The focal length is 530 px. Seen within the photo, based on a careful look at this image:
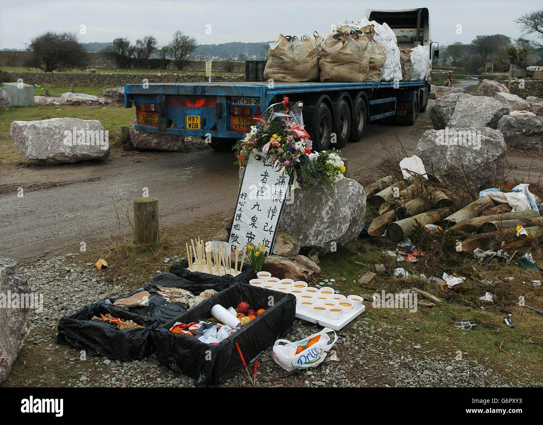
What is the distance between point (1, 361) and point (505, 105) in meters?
13.2

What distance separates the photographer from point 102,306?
4195 millimetres

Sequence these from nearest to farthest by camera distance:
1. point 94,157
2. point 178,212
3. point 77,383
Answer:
point 77,383
point 178,212
point 94,157

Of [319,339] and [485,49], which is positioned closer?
[319,339]

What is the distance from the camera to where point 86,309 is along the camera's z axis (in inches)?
163

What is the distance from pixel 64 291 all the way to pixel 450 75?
2484cm

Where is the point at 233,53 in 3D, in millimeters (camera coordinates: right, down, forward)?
(-4987, -20939, 69688)

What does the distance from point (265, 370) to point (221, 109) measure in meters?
5.55

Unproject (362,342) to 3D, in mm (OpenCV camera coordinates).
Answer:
(710, 1011, 4109)

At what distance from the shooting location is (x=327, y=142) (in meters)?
10.5

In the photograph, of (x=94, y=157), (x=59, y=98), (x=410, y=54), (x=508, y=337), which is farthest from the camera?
(x=59, y=98)

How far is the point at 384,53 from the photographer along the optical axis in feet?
39.0

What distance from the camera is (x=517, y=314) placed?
4695 mm

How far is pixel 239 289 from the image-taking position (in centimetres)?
454

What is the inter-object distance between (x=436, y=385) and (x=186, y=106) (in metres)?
6.56

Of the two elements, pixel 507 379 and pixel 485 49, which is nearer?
pixel 507 379

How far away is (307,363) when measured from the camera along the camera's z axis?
12.0 ft

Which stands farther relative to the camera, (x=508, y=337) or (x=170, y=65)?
(x=170, y=65)

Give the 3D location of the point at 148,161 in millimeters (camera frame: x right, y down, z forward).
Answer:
(-2441, -1020, 10484)

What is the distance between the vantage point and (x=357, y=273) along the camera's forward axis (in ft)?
18.2

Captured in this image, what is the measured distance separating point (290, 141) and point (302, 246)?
1.14 metres

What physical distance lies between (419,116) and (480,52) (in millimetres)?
39221

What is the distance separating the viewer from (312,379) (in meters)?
3.60
